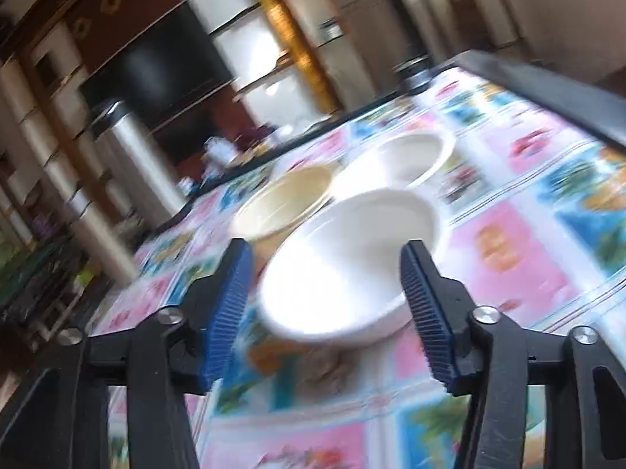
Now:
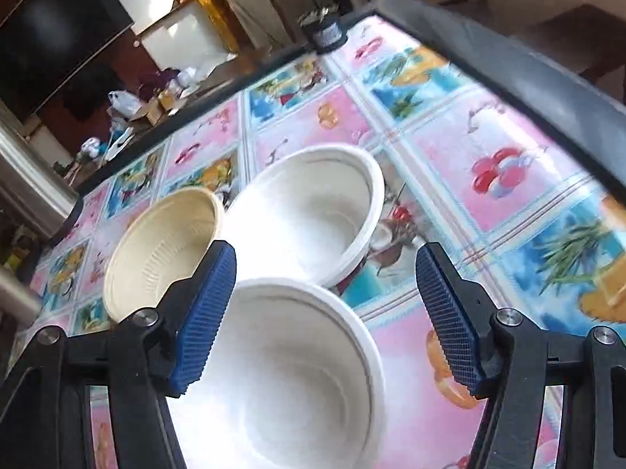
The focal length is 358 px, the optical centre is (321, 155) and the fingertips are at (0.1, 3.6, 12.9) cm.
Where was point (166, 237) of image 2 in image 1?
[284, 204]
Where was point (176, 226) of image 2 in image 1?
[293, 196]
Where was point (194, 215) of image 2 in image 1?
[312, 186]
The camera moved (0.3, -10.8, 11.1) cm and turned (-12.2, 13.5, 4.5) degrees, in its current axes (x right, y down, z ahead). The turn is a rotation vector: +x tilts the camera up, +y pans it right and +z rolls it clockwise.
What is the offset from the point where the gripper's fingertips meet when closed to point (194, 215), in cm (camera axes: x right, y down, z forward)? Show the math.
Same point in image 1: (312, 186)
Lens distortion: small
With the camera's turn undone = (312, 186) rotated by (12.2, -13.5, -4.5) degrees = (225, 113)
Parallax in y = 113 - 215 = -102 px
Pixels from centre = 113 - 155 = -42 px
Depth = (focal length * move down - pixels from centre * move ahead) / parallax = (358 * (-10.8) - (-42) * 11.1) / (-102) = (-3866.4 - (-466.2)) / (-102) = -3400.2 / (-102) = 33.3 cm
Right of the camera: about -12.5 cm
Down from the camera: about 5.9 cm
From the fingertips = (right, down, depth) - fingertips = (-12.5, 5.9, 33.3) - (0.1, 3.6, 12.9) = (-12.6, 2.3, 20.4) cm
Between the fingers? no
